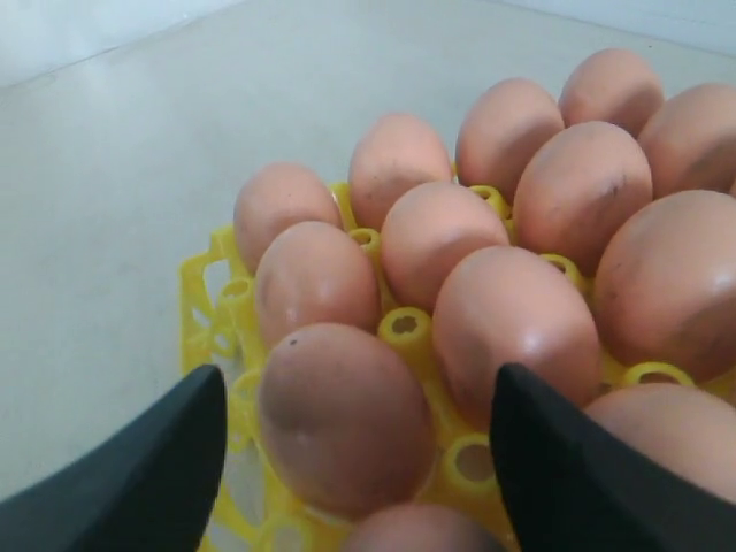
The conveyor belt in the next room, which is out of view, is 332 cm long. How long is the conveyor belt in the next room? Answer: The conveyor belt is 332 cm long.
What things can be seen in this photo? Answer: The photo shows brown eggs, a yellow plastic tray, two dark gripper fingers and a pale surface.
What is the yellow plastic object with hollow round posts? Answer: An egg tray
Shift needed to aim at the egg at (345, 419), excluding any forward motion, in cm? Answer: 0.4 to the left / 0.6 down
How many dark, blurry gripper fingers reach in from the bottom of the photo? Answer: There are two dark gripper fingers.
